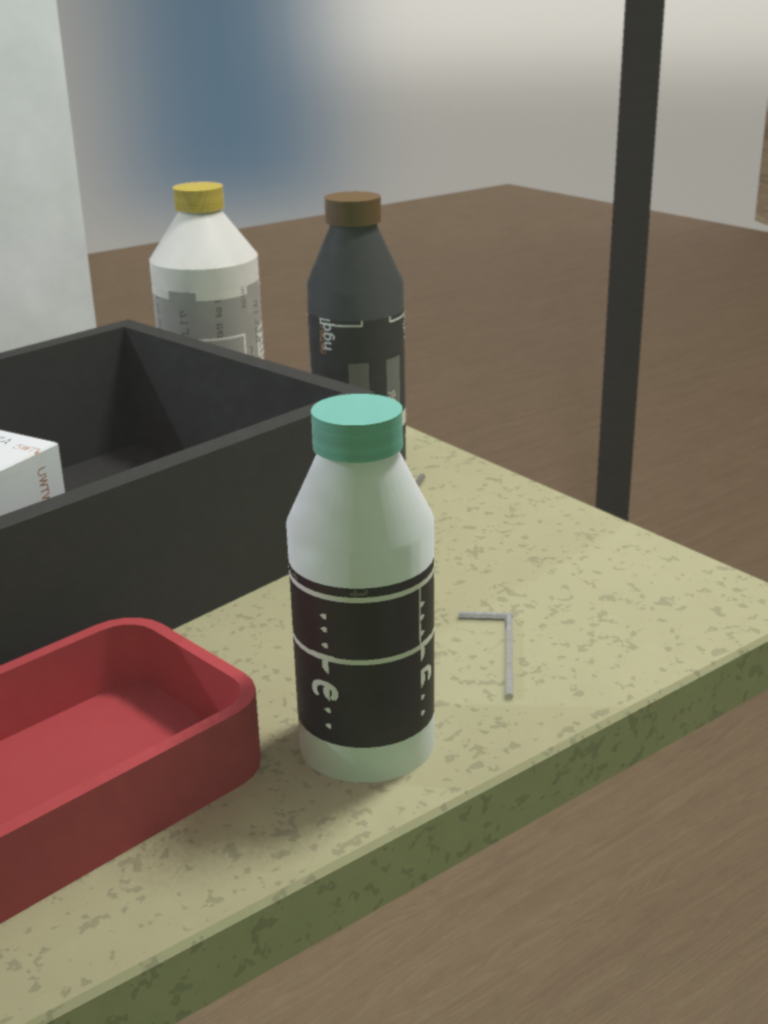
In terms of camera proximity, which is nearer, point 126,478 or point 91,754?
point 91,754

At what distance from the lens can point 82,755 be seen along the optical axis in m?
0.445

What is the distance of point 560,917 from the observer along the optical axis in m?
1.638

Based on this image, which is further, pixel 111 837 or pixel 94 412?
pixel 94 412

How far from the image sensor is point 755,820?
181.0cm

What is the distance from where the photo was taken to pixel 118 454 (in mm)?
713

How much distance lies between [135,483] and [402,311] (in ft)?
0.739

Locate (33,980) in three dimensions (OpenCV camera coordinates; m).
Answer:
(-0.101, 0.136, 0.352)

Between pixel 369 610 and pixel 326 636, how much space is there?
19mm

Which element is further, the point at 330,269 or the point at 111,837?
the point at 330,269

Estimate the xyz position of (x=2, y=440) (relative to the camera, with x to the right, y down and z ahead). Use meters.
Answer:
(-0.163, -0.030, 0.519)

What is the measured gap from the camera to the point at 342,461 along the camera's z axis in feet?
1.287

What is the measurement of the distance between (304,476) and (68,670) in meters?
0.152

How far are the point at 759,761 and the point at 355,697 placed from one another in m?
1.674

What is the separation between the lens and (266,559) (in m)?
0.564

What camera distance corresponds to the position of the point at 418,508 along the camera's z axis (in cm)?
40.6

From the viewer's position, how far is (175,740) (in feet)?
1.333

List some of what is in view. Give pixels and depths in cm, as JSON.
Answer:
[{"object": "hex key", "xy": [508, 642], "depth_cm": 51.2}]
